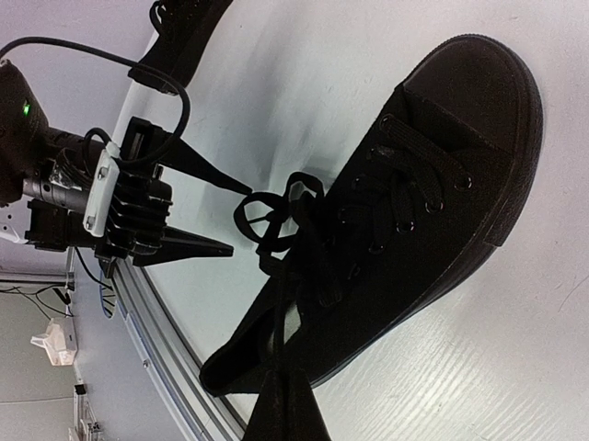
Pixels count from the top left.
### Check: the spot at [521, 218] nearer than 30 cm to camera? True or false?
true

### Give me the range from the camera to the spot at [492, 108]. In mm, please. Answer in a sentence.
Looking through the camera, the spot at [492, 108] is about 111 mm away.

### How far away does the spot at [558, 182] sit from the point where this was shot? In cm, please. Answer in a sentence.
The estimated depth of the spot at [558, 182] from the camera is 12.0 cm.

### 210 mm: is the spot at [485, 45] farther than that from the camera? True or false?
false

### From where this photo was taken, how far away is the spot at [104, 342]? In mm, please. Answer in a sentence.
The depth of the spot at [104, 342] is 490 mm.

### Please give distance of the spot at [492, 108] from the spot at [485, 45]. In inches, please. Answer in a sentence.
The spot at [492, 108] and the spot at [485, 45] are 1.3 in apart.

